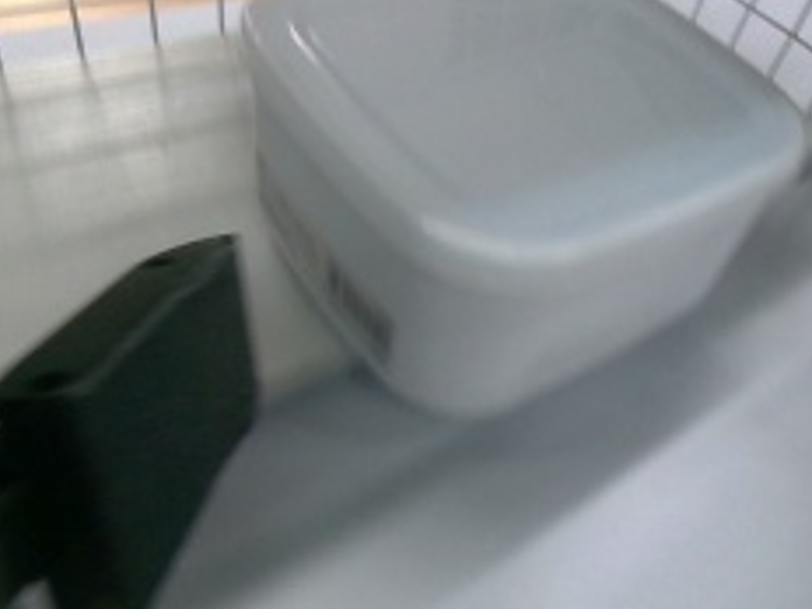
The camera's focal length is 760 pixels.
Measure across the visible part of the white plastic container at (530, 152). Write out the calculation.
Real size ≈ 13.6 cm
Opposite edges: (267, 212), (802, 145)
Size in pixels = √((802 − 267)² + (212 − 145)²) = 539 px
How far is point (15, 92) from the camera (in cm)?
23.8
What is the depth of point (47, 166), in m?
0.22
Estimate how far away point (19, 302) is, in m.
0.19
